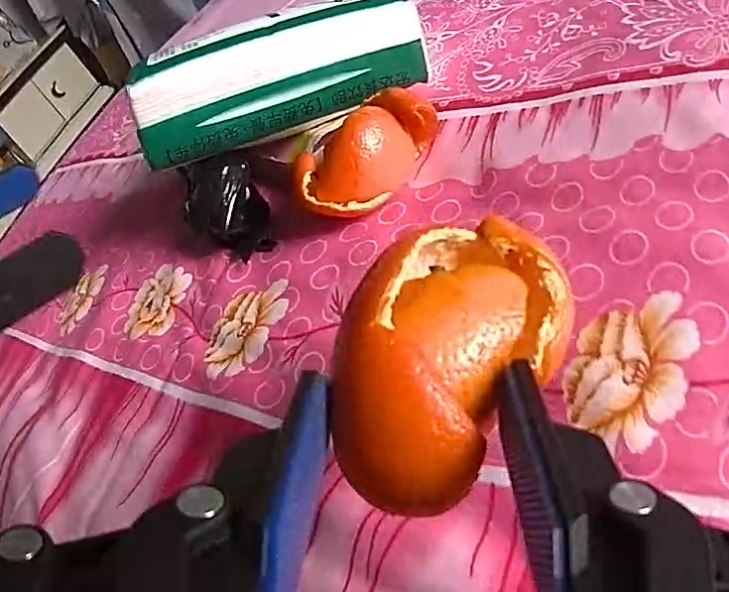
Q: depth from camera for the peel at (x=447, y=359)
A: Roughly 118 millimetres.
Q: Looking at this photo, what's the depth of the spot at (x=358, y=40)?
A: Roughly 290 millimetres.
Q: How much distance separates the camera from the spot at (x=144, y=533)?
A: Roughly 73 millimetres.
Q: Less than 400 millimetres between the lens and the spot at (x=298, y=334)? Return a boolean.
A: True
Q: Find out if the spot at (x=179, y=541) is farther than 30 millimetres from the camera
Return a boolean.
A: True
